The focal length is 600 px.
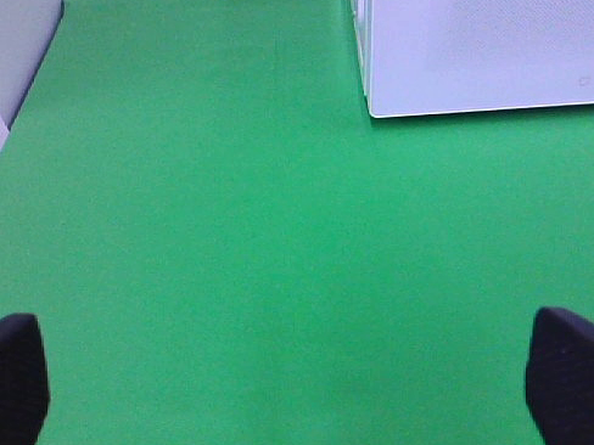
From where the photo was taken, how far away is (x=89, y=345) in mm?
433

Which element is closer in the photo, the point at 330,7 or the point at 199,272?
the point at 199,272

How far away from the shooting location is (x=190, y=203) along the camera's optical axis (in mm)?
512

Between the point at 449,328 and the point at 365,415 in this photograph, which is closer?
the point at 365,415

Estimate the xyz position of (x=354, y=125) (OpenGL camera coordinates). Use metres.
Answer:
(0.054, 0.090, -0.555)

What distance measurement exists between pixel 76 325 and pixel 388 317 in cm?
22.8

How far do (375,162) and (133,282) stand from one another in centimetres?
22.7

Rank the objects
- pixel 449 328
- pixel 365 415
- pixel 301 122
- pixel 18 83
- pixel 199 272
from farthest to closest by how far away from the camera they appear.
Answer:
pixel 18 83 → pixel 301 122 → pixel 199 272 → pixel 449 328 → pixel 365 415

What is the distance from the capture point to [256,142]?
55.3cm

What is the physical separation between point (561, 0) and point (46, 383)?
18.45 inches

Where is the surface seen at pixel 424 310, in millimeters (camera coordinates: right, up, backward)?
(90, -62, -430)

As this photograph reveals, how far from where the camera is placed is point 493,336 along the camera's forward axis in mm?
413

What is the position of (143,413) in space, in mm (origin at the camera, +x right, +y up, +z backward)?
(-101, -125, -399)

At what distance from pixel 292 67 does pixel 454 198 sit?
0.232 metres

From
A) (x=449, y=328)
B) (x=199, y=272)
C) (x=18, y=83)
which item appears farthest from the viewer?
(x=18, y=83)

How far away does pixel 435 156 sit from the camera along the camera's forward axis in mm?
523

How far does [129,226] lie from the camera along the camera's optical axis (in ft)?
1.643

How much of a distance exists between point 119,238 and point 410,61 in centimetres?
28.0

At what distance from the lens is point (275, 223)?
1.611ft

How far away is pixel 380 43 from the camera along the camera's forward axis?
478 mm

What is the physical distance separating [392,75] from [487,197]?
12.7 cm

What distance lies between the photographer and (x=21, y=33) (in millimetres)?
636

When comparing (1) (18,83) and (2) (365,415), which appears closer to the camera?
(2) (365,415)
